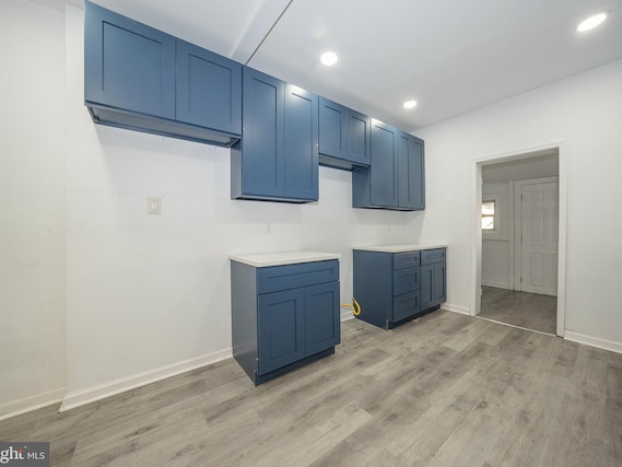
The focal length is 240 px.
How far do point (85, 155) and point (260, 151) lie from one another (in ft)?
3.85

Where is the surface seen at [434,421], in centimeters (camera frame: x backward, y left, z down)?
(-143, -75, 113)

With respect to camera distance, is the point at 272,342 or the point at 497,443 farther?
the point at 272,342

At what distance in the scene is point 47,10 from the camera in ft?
5.71

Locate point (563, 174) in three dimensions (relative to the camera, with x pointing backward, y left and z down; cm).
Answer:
(-235, -259, -60)

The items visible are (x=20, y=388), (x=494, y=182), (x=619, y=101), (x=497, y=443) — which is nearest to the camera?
(x=497, y=443)

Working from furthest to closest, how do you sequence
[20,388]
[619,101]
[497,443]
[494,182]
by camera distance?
[494,182] → [619,101] → [20,388] → [497,443]

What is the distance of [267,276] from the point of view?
1.84m

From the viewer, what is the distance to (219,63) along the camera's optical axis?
6.24 feet

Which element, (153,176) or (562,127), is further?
(562,127)

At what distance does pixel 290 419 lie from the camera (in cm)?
150

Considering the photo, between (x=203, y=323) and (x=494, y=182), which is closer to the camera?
(x=203, y=323)

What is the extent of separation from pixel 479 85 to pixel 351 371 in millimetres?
3106

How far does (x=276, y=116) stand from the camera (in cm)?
216

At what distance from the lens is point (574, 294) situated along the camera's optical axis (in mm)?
2319

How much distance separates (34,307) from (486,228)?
6331mm

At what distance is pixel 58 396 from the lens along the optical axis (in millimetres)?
1768

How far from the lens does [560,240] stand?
242 centimetres

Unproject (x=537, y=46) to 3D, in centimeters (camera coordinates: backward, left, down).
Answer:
(-192, -188, -154)

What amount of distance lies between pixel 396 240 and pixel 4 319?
3.83 m

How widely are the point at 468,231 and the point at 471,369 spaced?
183cm

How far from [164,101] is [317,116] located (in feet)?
4.27

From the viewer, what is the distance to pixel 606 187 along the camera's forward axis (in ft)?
6.99
